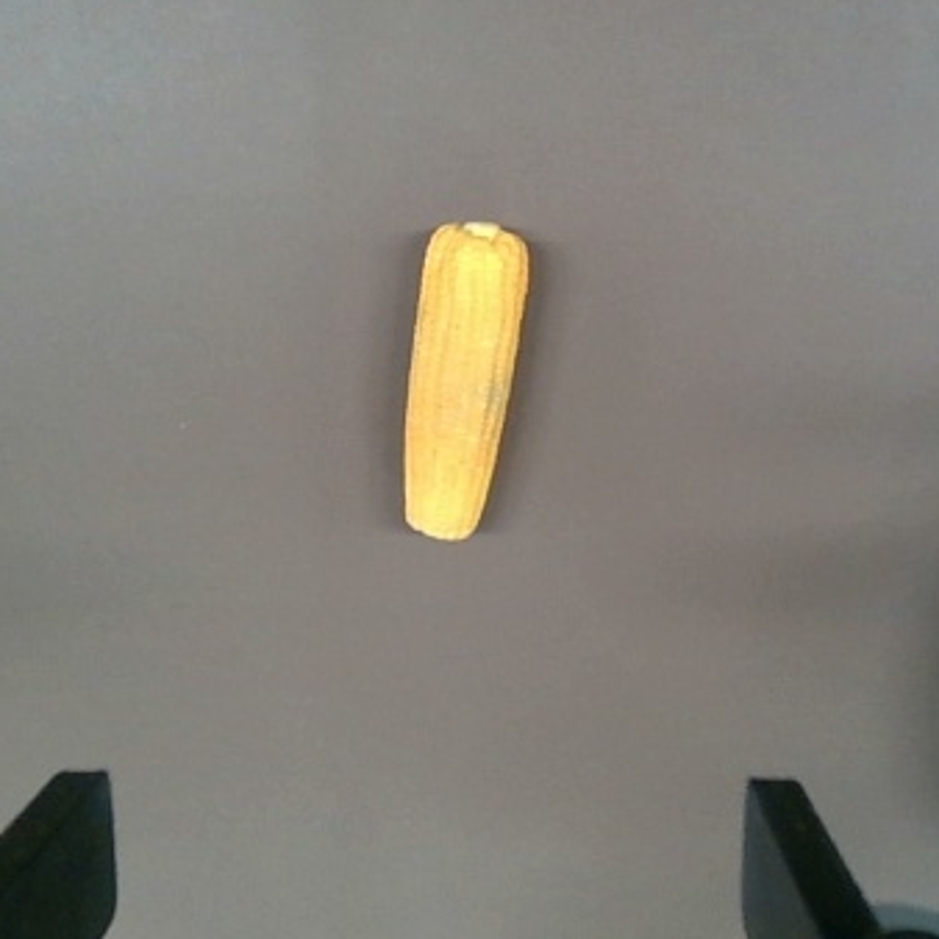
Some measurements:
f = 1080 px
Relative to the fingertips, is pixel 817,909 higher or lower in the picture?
In the picture, pixel 817,909 appears lower than the fingertips.
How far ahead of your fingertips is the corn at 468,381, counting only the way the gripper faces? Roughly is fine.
The corn at 468,381: 35 cm.
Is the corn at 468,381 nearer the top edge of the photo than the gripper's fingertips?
Yes.
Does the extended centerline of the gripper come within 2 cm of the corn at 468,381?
No.
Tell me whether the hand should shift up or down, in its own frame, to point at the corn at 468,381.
It's up in the gripper's frame.
